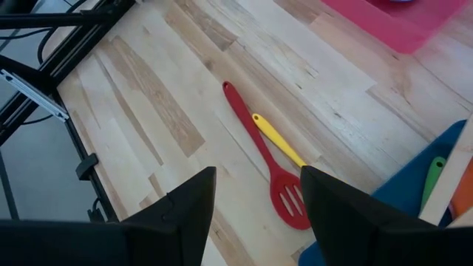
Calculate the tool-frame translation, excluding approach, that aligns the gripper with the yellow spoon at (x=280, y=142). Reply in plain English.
Aligning the claw with the yellow spoon at (x=280, y=142) in the end effector's frame takes 5.7cm to the right and 8.9cm down.
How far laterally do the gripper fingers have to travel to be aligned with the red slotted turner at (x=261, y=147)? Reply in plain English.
The lateral offset of the red slotted turner at (x=261, y=147) from the gripper fingertips is 2.8cm to the right.
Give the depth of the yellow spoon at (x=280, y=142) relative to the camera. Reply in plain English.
The distance between the camera and the yellow spoon at (x=280, y=142) comes out to 37.4cm.
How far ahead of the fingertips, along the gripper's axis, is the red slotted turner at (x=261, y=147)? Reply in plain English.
Looking down the gripper's axis, the fingertips are behind the red slotted turner at (x=261, y=147) by 25.2cm.
